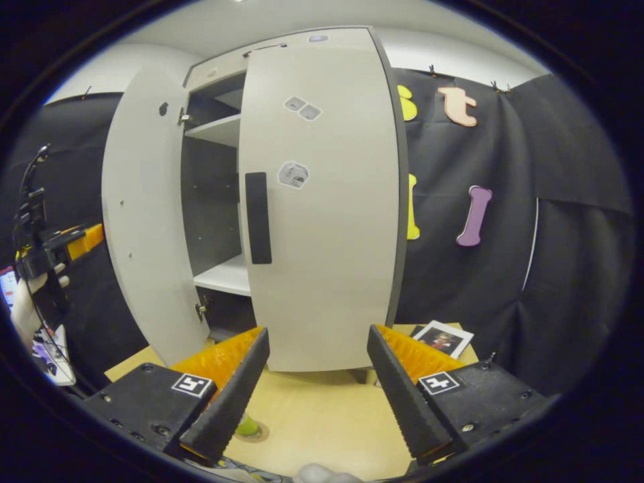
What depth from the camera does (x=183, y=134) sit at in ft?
1.286

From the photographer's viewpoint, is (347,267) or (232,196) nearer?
(347,267)

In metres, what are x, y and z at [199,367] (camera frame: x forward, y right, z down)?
(0.077, -0.061, 0.072)

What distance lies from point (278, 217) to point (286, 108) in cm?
19.3

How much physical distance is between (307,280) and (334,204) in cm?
14.1

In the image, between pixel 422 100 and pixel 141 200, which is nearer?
pixel 141 200

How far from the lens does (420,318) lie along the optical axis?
93.0 cm

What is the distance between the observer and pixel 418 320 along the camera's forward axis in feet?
3.066

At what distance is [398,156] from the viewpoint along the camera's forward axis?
0.997 ft

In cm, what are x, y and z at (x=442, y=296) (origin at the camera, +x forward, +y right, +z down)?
(87.1, 57.3, 29.1)

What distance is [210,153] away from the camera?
1.660ft

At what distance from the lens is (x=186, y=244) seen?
0.468 meters

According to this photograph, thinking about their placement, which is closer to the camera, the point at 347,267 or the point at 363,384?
the point at 347,267

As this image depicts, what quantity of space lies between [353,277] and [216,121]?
48.7 centimetres

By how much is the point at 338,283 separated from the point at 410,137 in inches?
31.13

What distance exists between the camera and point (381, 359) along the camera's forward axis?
109mm

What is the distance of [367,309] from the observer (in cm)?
37.1

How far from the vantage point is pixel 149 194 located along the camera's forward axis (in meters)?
0.336

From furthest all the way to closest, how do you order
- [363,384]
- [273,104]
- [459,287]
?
[459,287]
[363,384]
[273,104]

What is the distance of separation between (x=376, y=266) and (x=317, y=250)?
10.4 centimetres

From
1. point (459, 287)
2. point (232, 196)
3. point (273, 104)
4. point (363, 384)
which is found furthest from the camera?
point (459, 287)

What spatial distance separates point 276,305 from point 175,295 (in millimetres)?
296

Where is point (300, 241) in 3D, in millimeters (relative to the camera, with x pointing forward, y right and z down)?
(321, -32, 1)
